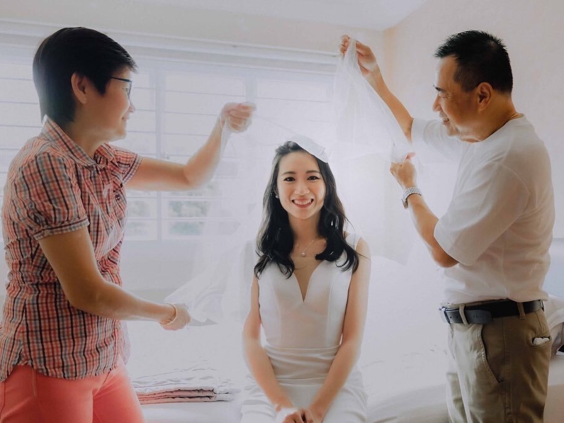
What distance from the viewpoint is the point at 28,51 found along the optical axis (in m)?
3.02

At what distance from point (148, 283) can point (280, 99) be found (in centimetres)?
160

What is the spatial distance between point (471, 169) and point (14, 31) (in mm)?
2918

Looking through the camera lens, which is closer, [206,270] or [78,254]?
[78,254]

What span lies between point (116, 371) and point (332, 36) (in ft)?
9.90

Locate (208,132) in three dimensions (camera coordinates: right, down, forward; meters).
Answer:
(-0.51, -0.55, 3.20)

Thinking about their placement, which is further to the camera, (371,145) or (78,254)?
(371,145)

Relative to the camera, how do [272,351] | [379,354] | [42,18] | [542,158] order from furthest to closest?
[42,18], [379,354], [272,351], [542,158]

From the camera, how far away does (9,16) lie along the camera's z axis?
113 inches

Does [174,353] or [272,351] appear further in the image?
[174,353]

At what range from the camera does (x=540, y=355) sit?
1330 millimetres

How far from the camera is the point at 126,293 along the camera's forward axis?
1.13m

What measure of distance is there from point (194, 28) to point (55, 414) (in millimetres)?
2774

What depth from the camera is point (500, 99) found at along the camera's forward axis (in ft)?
4.56

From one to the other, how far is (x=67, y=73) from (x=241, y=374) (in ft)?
4.99

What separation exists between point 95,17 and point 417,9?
7.26 ft

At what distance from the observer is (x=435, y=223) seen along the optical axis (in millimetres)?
1422

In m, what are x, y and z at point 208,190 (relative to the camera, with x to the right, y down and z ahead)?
(-0.32, -0.09, 2.02)

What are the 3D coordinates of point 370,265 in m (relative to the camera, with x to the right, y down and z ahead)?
(0.37, 0.23, 1.94)

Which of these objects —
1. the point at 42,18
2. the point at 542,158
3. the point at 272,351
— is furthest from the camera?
the point at 42,18

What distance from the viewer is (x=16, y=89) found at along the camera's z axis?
3.08 metres

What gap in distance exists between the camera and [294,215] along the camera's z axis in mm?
1925

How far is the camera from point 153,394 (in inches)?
73.4
